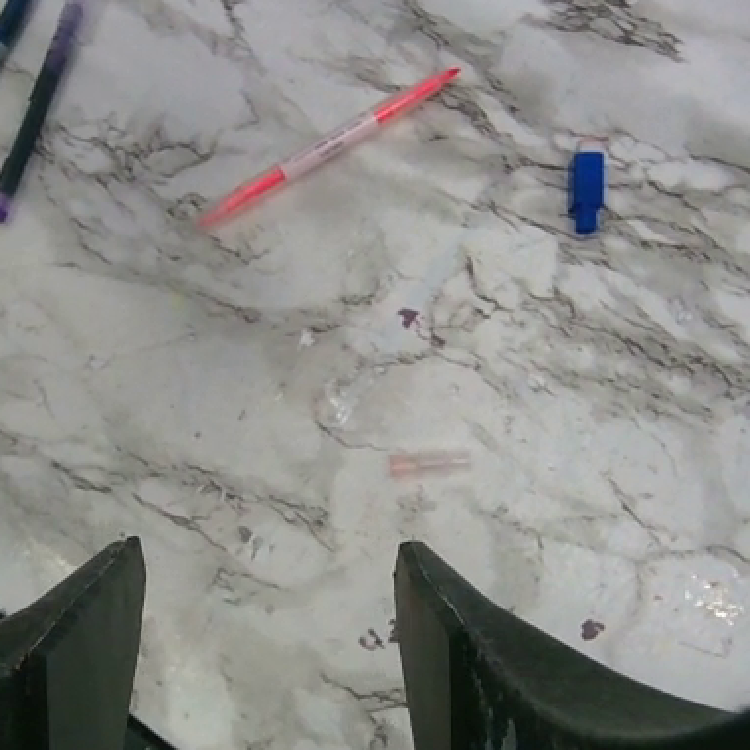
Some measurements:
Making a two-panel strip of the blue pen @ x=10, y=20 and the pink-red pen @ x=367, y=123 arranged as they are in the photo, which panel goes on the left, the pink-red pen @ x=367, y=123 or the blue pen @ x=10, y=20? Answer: the blue pen
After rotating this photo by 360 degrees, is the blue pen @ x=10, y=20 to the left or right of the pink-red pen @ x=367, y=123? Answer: left
